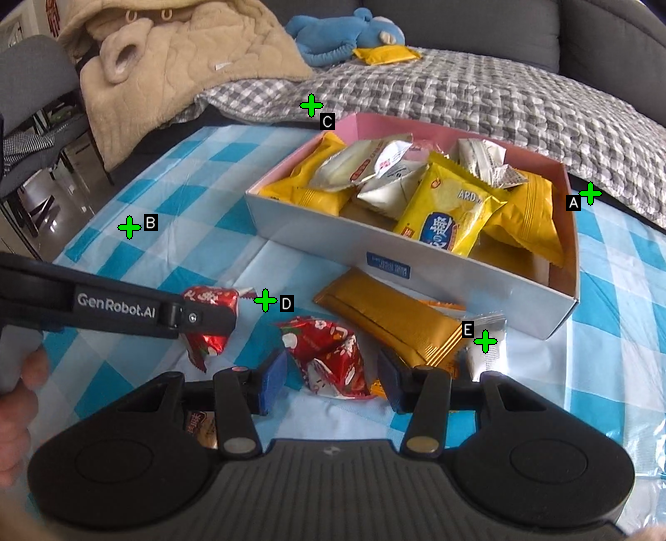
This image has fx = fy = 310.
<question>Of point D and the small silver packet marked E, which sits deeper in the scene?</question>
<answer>point D</answer>
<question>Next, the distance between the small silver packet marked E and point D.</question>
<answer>~15.3 centimeters</answer>
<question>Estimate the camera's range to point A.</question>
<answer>~27.0 centimeters</answer>
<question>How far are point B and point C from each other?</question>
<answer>~30.0 centimeters</answer>
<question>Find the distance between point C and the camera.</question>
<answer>~39.8 centimeters</answer>
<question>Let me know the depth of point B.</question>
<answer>~31.7 centimeters</answer>
